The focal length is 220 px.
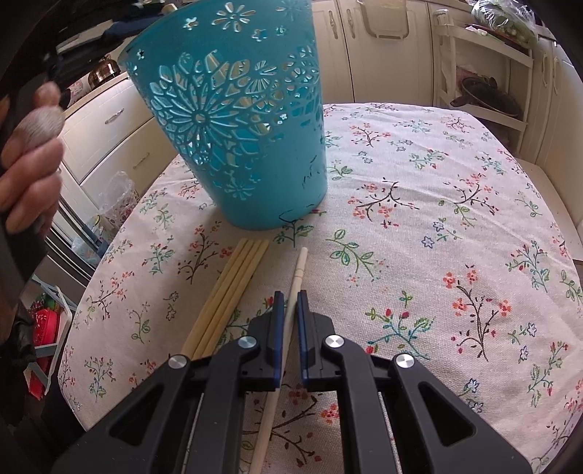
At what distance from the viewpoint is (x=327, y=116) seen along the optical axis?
28.1cm

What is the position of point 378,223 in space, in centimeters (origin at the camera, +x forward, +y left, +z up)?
(15.2, -6.2, 1.5)

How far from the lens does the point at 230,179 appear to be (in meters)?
0.132

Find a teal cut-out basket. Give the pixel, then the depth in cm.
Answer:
(237, 120), 9.9 cm

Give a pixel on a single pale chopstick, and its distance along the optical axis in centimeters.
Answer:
[297, 277], 13.5 centimeters

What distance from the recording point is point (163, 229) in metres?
0.205

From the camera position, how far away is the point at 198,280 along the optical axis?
0.156 m

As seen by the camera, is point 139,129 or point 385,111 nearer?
point 385,111

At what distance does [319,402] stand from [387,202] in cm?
14.6

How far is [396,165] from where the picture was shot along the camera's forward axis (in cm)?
18.8

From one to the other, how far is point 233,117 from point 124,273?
0.186 m

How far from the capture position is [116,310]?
0.152 meters

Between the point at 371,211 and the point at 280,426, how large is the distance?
153 mm

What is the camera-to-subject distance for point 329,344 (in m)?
0.077

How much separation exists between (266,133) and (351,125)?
195mm

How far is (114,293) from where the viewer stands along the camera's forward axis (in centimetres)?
16.4

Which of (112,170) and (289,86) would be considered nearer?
(289,86)

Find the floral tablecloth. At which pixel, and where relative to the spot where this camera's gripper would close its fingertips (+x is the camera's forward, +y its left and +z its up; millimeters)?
[437, 219], offset (12, -108, 55)

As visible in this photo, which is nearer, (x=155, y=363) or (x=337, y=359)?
(x=337, y=359)

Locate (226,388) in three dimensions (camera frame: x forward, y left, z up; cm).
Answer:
(5.5, 1.9, -4.3)
